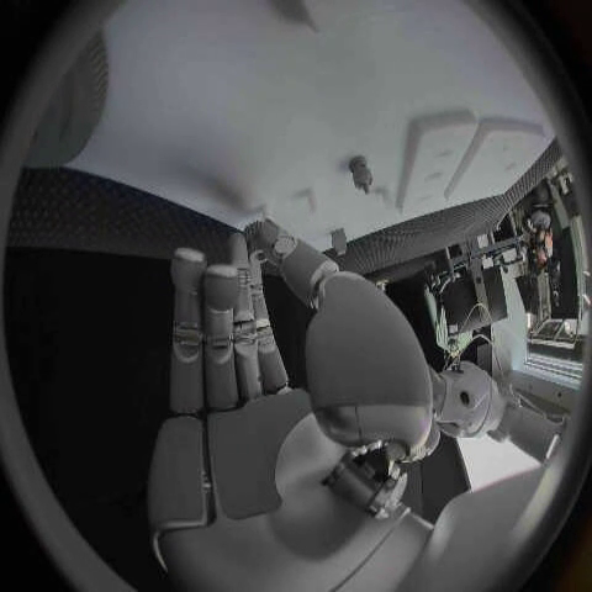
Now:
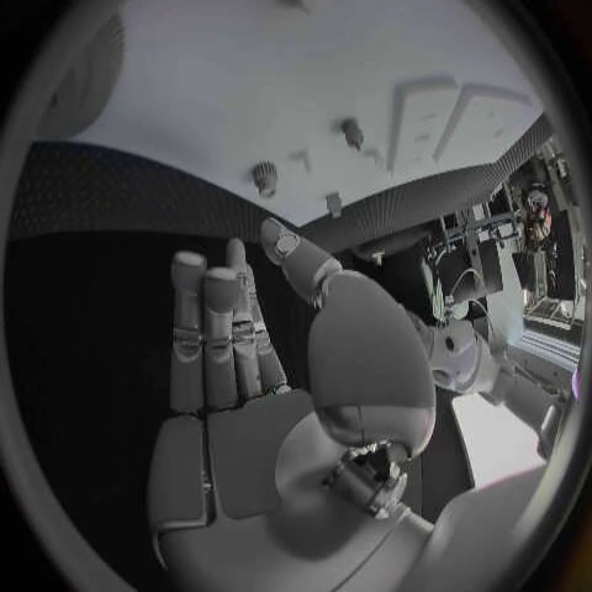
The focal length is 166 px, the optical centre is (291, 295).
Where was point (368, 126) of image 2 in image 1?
[377, 165]
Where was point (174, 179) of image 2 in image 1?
[174, 211]
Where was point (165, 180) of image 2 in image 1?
[165, 211]
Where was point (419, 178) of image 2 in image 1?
[427, 213]
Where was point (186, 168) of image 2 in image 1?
[186, 202]
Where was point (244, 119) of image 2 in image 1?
[246, 155]
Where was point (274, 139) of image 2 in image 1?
[278, 177]
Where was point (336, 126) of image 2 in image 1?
[343, 165]
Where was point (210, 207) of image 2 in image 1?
[211, 239]
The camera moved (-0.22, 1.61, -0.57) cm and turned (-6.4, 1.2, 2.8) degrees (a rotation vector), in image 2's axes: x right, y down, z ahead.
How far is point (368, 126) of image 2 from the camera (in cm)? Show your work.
In image 1: (377, 165)
Lens distortion: too large to triangulate
Depth by eye ≈ 10.2 cm
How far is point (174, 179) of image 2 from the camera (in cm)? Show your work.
In image 1: (174, 211)
Lens distortion: too large to triangulate
Depth by eye ≈ 10.6 cm
